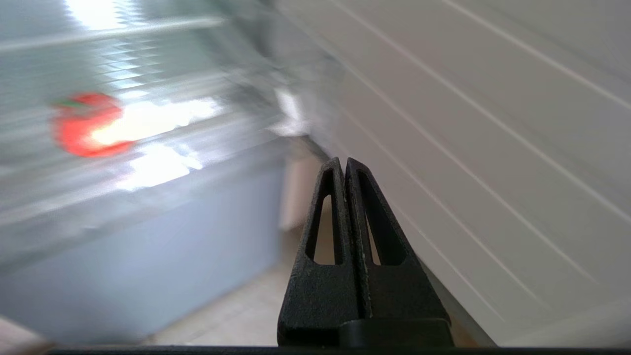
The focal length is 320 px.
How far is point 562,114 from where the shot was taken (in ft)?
0.654

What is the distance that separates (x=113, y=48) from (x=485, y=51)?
54.6cm

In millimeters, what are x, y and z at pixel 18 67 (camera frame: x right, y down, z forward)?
(-413, -155, 436)

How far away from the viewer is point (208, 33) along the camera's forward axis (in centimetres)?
52.2

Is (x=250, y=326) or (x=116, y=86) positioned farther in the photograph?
(x=250, y=326)

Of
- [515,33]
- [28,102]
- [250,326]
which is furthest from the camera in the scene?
[250,326]

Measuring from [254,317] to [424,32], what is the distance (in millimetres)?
1045

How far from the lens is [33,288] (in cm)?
56.5

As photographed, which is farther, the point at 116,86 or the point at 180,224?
the point at 180,224

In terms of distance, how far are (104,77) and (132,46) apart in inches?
3.11

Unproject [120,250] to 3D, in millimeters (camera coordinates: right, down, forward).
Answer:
(-394, 143, 633)

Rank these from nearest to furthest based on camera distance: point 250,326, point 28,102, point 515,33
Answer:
point 515,33, point 28,102, point 250,326

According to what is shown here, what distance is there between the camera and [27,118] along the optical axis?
1.391 ft

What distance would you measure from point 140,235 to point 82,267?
0.372 ft

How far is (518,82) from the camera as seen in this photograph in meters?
0.210

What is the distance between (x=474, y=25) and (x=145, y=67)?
1.606 feet

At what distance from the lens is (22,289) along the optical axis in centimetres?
55.3

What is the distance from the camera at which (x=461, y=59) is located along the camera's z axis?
0.233 m

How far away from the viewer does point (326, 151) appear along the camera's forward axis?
0.447 metres

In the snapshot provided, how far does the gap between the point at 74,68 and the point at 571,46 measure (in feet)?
1.940

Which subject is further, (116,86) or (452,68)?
(116,86)

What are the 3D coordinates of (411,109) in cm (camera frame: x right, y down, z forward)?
(8.7, -6.5, 29.1)

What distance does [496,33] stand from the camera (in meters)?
0.207
